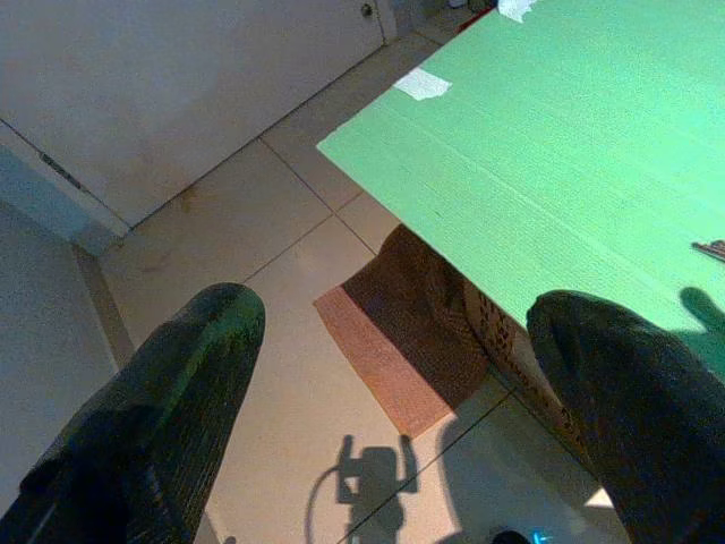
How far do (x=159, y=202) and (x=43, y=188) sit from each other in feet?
0.83

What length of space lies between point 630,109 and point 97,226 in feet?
3.77

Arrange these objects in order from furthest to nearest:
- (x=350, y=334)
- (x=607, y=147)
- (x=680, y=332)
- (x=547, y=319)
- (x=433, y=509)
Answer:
(x=350, y=334) → (x=433, y=509) → (x=607, y=147) → (x=680, y=332) → (x=547, y=319)

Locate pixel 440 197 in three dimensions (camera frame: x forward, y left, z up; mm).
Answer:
(367, -56, 60)

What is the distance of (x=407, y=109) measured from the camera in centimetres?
42.5

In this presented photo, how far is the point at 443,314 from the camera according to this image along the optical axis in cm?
87.9

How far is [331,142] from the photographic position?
427 millimetres

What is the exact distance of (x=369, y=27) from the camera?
3.922 feet

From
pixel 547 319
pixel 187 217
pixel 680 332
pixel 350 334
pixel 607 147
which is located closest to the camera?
pixel 547 319

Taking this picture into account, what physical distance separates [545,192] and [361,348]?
0.61 m

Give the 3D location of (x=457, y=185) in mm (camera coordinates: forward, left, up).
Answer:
(369, -70, 70)

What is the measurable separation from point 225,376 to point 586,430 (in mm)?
66

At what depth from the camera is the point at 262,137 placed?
1.23 meters

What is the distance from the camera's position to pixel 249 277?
102.2 centimetres

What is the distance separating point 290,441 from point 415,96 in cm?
66.0

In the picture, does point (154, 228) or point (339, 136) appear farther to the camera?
point (154, 228)

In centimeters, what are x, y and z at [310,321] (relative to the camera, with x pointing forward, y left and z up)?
(94.0, 12.0, -9.9)

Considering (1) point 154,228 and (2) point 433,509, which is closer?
(2) point 433,509

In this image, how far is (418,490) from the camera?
769mm

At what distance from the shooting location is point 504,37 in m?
0.44

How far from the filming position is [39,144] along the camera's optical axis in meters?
0.92

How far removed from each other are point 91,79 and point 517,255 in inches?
37.25

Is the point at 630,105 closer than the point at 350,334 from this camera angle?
Yes
